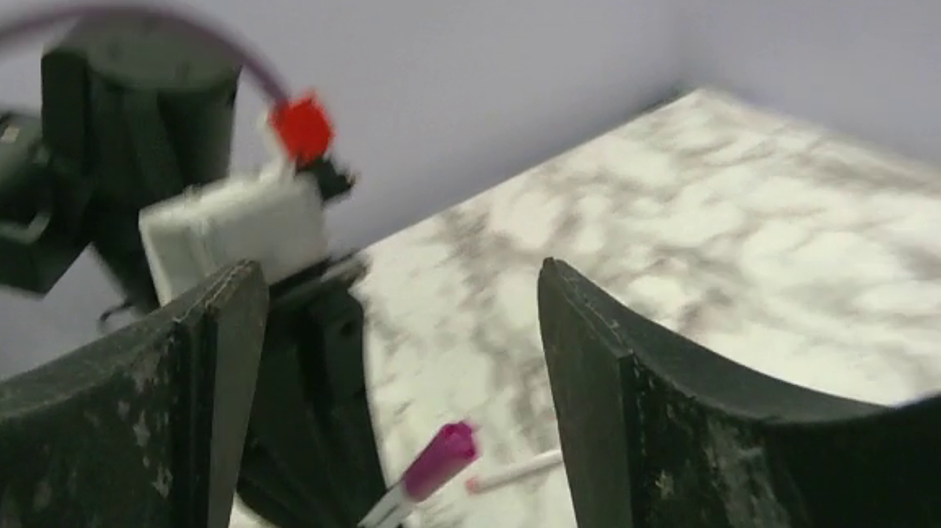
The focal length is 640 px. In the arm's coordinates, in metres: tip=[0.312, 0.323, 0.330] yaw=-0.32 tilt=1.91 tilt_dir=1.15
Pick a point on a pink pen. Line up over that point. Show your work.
Pink pen: at (449, 450)
Spot straight below the gripper: (467, 444)
Offset right in the picture ~ -0.005 m
Offset up in the picture ~ 0.000 m
Picture right, in the arm's axes = (cos(yaw), sin(yaw)) = (cos(-0.32), sin(-0.32)) = (0.949, -0.315)
Picture up, in the arm's axes = (-sin(yaw), cos(yaw)) = (0.315, 0.949)
Move = offset right * picture right + offset up * picture up = -0.005 * (0.949, -0.315) + 0.000 * (0.315, 0.949) = (-0.005, 0.002) m
New position = tip + move = (0.312, 0.323) + (-0.005, 0.002) = (0.307, 0.325) m
Distance to move = sqrt((-0.005)**2 + 0.002**2) = 0.005 m
Lined up before moving (within 0.02 m)? 0.005 < 0.02, so yes
